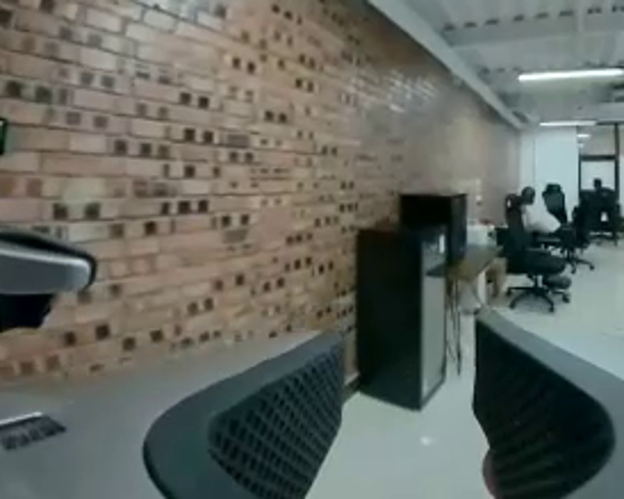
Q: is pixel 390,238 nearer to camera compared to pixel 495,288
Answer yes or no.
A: Yes.
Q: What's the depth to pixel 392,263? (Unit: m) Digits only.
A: 2.09
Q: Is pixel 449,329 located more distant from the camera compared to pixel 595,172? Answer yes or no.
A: No.
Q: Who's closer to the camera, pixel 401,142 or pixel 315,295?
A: pixel 315,295
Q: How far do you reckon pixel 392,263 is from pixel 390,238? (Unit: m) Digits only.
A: 0.15
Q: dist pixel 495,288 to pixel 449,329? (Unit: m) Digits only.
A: 1.80
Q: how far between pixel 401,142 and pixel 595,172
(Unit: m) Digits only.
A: 4.04
